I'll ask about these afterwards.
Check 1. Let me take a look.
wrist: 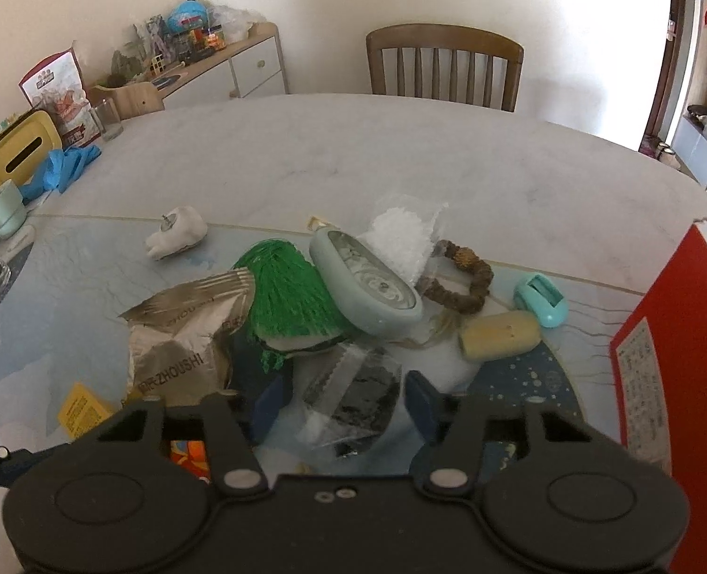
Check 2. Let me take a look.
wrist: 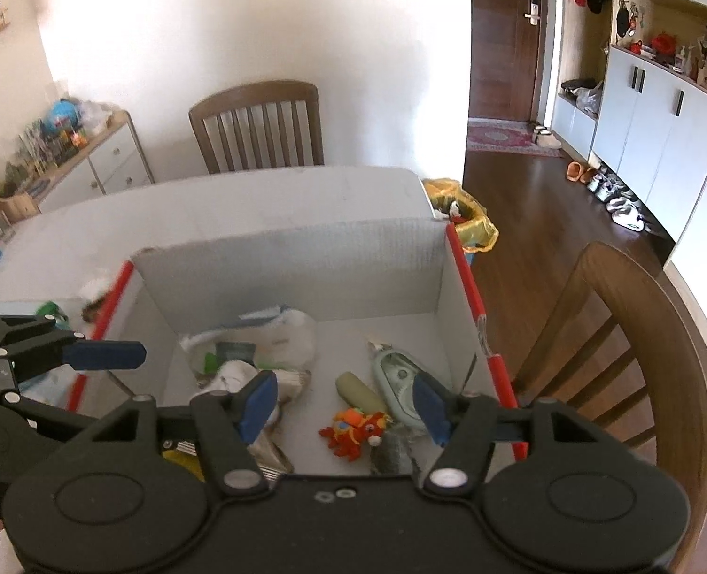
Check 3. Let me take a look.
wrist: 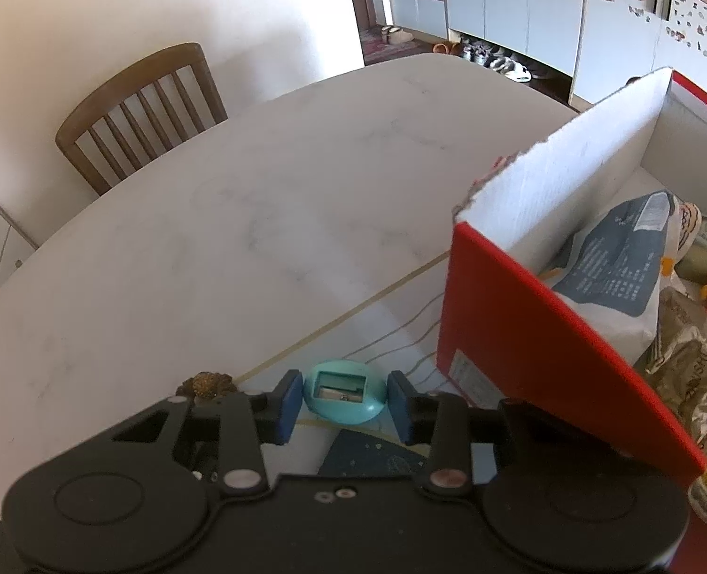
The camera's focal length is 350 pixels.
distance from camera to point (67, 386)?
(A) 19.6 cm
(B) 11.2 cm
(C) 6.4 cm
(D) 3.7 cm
A
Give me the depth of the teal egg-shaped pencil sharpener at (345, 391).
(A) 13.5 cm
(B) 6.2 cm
A
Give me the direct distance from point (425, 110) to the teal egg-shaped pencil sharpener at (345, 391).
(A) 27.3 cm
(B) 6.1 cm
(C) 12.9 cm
A
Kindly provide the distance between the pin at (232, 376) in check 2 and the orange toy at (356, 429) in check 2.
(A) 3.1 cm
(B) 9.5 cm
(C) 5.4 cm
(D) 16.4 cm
B
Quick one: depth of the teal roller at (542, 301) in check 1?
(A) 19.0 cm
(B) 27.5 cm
A
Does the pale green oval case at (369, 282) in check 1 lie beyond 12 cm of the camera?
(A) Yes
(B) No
A
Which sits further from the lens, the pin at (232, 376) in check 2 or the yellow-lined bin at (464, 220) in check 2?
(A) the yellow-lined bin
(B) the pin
A
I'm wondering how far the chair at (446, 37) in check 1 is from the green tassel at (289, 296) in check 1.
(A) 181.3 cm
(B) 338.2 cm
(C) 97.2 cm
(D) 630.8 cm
C
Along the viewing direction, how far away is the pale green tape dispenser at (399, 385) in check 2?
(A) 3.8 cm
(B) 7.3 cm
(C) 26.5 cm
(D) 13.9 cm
C
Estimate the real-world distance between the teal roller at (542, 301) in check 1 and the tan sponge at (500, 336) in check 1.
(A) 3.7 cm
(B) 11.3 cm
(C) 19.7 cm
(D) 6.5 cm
A
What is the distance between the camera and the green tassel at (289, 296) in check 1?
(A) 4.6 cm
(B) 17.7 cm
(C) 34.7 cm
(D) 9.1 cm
B
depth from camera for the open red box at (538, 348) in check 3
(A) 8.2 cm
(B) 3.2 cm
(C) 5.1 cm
A
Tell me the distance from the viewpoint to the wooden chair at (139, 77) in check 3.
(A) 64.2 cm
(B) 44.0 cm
A
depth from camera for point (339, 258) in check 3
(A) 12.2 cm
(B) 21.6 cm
B
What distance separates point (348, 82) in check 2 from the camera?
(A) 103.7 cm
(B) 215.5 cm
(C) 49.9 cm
A
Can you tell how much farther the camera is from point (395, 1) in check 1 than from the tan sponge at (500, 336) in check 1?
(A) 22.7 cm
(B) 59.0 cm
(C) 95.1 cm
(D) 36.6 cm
B
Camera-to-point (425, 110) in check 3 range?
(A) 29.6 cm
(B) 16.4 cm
A
